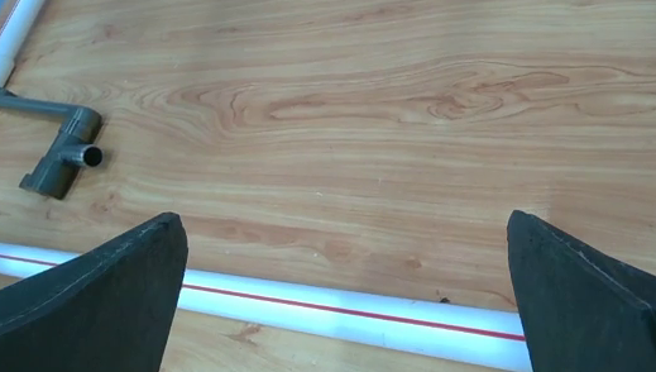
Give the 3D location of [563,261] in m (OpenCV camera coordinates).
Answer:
(0.043, 0.014, 0.097)

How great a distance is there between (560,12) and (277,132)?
0.666 ft

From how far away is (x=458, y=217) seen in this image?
11.68 inches

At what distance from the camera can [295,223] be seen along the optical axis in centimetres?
35.0

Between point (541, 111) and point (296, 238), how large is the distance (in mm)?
165

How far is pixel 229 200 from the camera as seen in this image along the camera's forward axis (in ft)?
1.27

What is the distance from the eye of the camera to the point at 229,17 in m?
0.48

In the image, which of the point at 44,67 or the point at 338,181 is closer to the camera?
the point at 338,181

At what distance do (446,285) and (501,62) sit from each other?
140 millimetres

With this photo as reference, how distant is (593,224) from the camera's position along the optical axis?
0.853 feet

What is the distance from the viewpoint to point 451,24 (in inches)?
13.97

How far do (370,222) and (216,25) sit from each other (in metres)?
0.27

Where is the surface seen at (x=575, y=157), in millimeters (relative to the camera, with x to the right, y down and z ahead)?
(130, -15, 277)

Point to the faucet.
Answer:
(57, 146)

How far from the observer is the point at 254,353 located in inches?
12.80

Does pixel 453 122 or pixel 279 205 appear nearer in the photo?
pixel 453 122

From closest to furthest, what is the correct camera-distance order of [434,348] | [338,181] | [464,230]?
[434,348], [464,230], [338,181]

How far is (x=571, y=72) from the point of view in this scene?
0.977 feet
